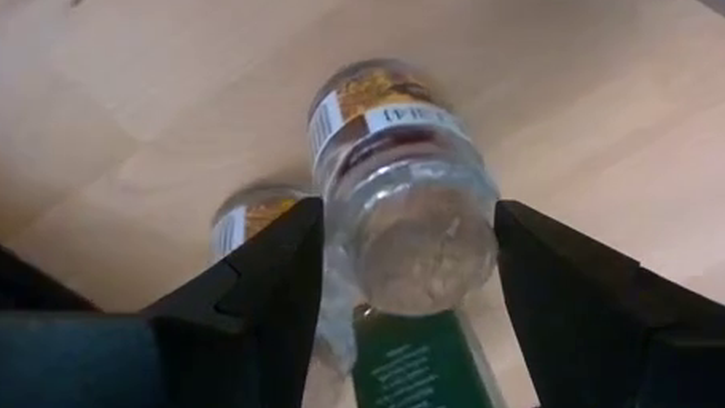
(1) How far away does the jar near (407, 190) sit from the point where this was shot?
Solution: 9.9 centimeters.
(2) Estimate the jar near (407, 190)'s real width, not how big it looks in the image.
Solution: 3.3 centimeters.
